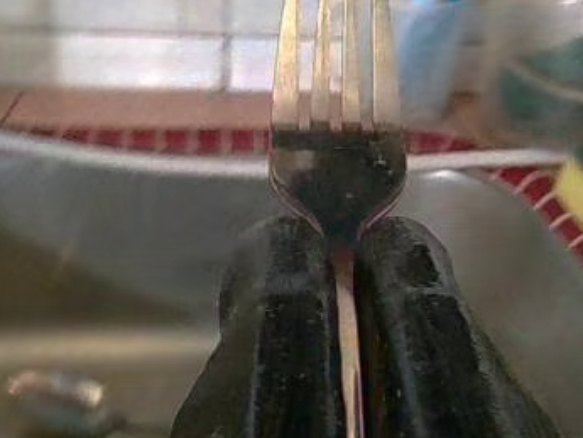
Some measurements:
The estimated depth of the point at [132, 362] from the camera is 44 cm.
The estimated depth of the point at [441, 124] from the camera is 43 cm.
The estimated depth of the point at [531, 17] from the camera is 36 cm.
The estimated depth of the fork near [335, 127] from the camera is 12 cm.
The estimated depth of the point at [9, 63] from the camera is 44 cm.
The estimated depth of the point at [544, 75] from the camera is 37 cm.
